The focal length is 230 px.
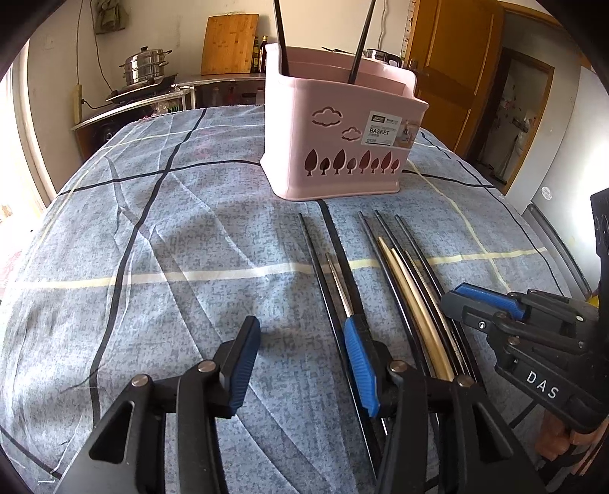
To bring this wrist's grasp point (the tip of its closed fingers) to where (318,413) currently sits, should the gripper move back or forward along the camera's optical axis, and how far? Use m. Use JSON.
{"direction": "back", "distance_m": 0.033}

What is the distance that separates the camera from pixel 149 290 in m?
0.128

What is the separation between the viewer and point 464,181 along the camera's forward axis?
0.989 ft

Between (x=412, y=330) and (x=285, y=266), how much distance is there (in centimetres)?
9.2

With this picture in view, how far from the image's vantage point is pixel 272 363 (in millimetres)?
112

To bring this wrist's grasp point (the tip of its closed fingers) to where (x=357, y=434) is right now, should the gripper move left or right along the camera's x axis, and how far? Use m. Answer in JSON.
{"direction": "right", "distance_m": 0.029}

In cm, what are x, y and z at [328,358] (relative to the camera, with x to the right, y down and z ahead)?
(1.5, 5.2, 11.7)

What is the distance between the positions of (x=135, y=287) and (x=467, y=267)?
0.871 feet

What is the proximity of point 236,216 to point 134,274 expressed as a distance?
0.297 ft

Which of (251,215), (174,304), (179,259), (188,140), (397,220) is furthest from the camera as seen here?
(188,140)

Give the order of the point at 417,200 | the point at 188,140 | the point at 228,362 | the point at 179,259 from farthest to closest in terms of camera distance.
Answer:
the point at 188,140 → the point at 417,200 → the point at 179,259 → the point at 228,362

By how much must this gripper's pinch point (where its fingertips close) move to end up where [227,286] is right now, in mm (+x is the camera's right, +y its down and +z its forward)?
(-45, -19, 8)

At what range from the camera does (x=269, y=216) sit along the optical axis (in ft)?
0.596

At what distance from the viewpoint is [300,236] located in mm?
173

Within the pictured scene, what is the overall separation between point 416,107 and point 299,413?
0.250 metres

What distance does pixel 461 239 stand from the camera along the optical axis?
0.197 meters

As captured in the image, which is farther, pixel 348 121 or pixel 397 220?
pixel 397 220

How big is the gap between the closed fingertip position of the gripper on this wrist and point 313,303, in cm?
1.5

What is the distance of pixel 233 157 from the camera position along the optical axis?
0.246m

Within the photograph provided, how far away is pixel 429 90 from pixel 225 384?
1641 mm

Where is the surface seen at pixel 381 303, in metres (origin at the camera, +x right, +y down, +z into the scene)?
(0.052, 0.027, 0.142)

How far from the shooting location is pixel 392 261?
164mm

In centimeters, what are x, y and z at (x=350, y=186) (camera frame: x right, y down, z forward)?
(4.9, -7.4, 21.8)

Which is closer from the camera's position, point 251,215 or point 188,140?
point 251,215

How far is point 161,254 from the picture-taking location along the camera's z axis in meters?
0.146

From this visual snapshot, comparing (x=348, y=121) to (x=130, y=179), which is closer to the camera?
(x=348, y=121)

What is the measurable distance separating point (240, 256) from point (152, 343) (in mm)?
81
